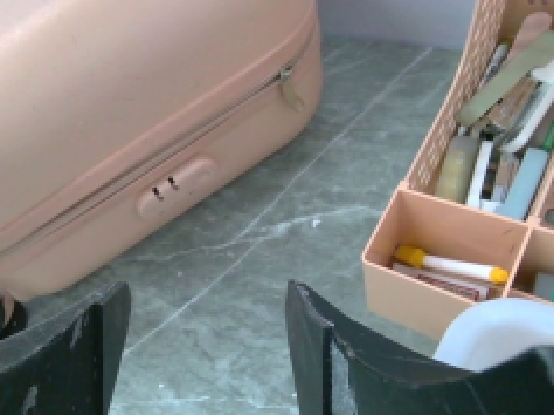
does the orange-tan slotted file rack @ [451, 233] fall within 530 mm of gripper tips yes
